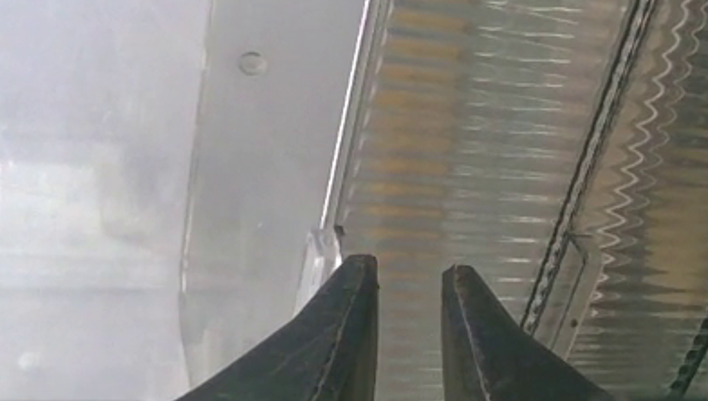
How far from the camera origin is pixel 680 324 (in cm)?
17.8

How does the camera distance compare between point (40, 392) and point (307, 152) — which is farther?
point (40, 392)

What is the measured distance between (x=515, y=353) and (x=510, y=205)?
62 millimetres

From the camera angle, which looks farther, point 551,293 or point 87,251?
point 87,251

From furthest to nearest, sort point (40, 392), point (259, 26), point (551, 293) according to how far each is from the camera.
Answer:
point (40, 392) > point (259, 26) > point (551, 293)

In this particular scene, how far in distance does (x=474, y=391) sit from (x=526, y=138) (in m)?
0.072

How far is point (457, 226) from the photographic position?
0.154m

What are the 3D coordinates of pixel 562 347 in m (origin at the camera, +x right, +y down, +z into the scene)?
(0.047, 0.033, 0.173)

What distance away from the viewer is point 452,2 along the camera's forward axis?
0.432ft

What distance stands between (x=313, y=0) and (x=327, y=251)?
16.9cm

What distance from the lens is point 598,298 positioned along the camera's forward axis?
6.64 inches

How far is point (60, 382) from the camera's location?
0.634 metres

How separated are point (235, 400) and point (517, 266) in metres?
0.091

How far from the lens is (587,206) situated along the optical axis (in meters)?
0.156

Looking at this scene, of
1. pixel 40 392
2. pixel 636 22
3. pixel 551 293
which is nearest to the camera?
pixel 636 22

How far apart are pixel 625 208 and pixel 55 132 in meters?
0.559

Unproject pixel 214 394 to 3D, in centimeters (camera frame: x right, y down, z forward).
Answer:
(-1.5, 2.1, 8.6)

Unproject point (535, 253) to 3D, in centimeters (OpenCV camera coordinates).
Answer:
(3.8, 1.1, 16.0)

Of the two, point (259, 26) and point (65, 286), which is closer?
point (259, 26)

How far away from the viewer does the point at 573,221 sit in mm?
157

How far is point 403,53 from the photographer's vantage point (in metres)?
0.135

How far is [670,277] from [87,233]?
54.8 cm

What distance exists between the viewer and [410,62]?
13.6 centimetres
